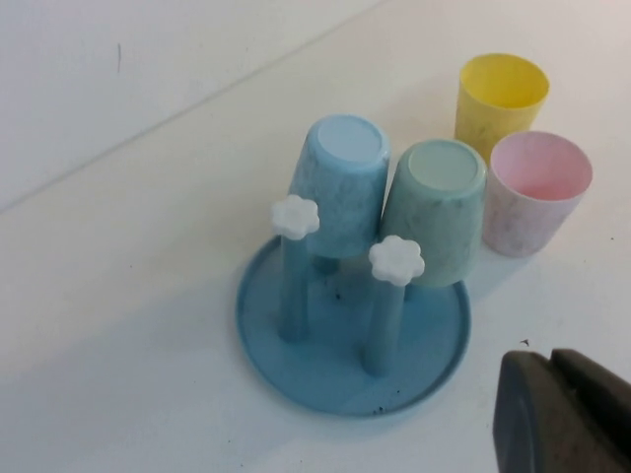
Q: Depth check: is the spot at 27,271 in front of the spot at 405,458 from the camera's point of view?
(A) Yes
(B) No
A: B
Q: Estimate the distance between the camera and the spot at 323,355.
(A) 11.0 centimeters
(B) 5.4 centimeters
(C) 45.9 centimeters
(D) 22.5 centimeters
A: C
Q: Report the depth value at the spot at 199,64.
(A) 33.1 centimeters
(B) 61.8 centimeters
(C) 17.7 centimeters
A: B
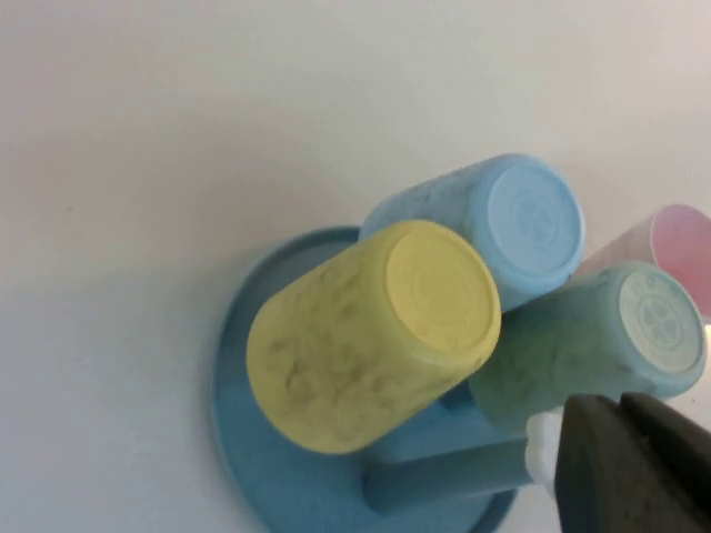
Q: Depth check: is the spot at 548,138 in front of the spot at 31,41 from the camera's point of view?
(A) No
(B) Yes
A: A
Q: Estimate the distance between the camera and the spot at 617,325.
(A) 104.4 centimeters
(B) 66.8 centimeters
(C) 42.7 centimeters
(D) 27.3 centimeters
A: D
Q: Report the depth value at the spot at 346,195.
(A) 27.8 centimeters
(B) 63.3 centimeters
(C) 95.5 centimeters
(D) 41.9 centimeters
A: D
